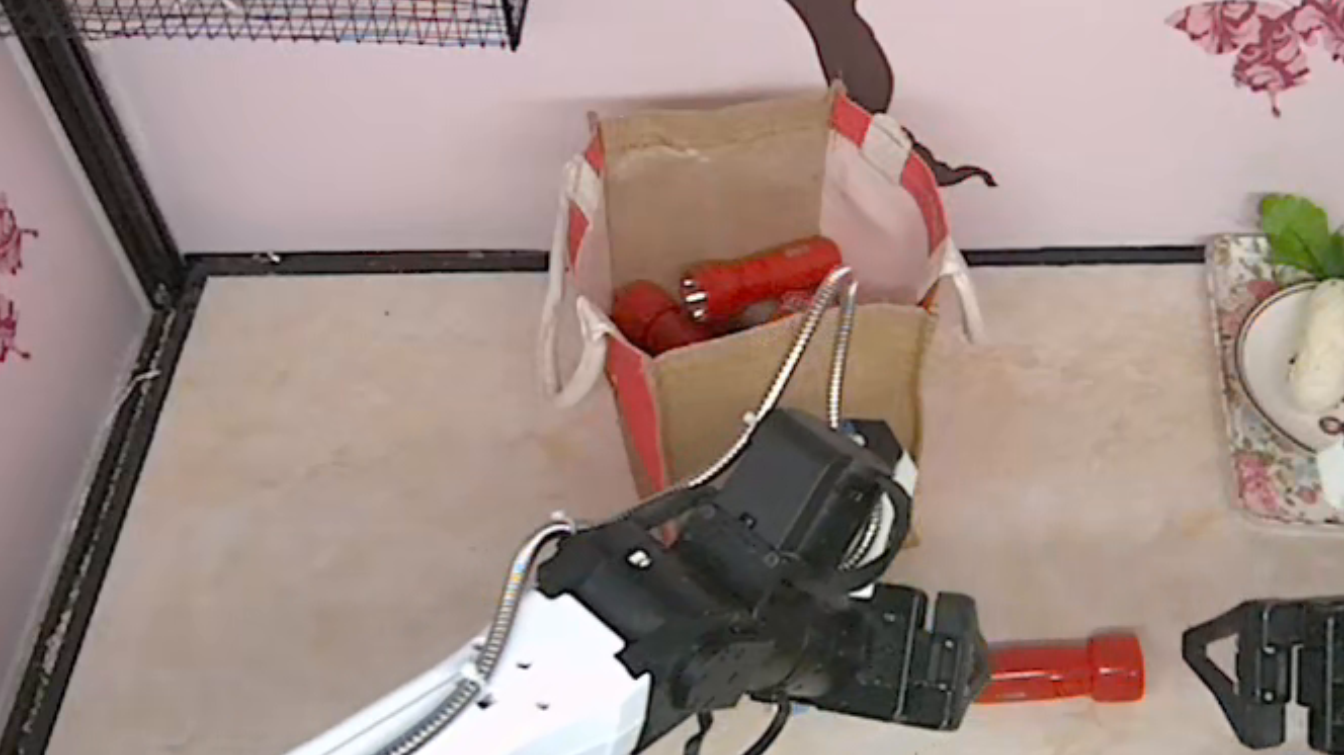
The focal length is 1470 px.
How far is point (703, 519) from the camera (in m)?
0.635
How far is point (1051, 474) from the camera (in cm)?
109.2
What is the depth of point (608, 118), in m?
0.993
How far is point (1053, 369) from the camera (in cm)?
116.1
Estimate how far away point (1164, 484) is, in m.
1.095
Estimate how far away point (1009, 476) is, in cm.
109.7
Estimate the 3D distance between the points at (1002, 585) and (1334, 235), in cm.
43.4
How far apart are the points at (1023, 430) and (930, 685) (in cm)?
44.3
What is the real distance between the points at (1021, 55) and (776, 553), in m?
0.663
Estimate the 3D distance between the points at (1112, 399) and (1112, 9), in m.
0.299
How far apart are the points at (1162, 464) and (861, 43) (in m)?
0.397
